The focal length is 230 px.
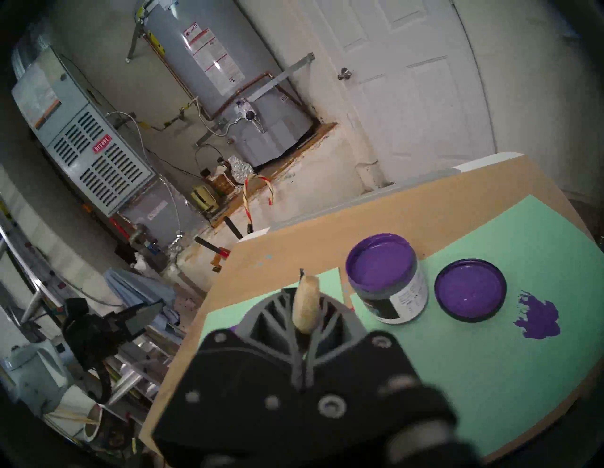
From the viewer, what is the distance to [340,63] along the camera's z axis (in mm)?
1249

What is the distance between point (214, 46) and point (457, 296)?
169.5 centimetres

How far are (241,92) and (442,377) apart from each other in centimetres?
160.9

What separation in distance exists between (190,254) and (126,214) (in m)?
0.46

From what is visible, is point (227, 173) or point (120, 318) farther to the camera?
point (227, 173)

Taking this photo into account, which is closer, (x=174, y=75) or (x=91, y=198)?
(x=91, y=198)

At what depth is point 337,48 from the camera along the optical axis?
1.18 meters

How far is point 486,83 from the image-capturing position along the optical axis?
2.333 ft

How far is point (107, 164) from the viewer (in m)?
1.05

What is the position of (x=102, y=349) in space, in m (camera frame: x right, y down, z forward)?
(-0.305, 0.189, 0.292)

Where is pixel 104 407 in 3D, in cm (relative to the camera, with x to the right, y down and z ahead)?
(-102.3, 94.4, 87.9)

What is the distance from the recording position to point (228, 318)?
0.40 m

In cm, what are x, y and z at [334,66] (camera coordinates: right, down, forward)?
(20.8, -97.7, 129.9)

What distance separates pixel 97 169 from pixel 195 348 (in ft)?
3.93

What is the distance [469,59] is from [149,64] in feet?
6.85

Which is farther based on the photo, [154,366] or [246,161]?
[246,161]

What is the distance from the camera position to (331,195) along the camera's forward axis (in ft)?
5.70

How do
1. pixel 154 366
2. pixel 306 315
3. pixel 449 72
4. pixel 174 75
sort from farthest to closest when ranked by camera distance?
pixel 174 75 > pixel 154 366 > pixel 449 72 > pixel 306 315

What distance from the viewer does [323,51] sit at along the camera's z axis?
124.7cm

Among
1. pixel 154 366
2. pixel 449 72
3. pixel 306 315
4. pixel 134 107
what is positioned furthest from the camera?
pixel 134 107

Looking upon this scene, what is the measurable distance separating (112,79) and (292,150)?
1.53 meters

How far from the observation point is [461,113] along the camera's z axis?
920mm

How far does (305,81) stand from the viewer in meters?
1.55
